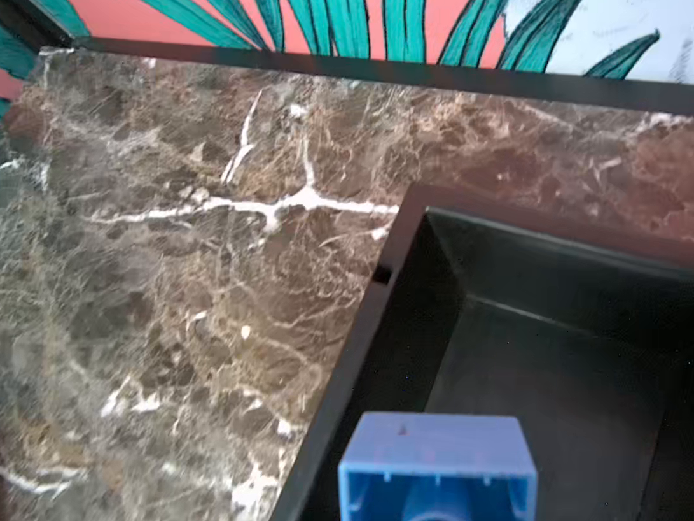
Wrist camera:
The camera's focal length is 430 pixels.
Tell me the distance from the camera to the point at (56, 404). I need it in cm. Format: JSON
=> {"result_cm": 30.7}
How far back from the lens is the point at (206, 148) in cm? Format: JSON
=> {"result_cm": 34.2}
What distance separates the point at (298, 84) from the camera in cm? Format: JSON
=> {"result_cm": 32.5}
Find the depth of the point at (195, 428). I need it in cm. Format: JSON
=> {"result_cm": 25.4}
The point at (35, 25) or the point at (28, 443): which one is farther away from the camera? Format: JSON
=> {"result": "point at (35, 25)"}
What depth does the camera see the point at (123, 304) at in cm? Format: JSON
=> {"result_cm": 31.6}
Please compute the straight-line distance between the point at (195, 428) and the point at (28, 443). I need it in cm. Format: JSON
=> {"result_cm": 12.6}
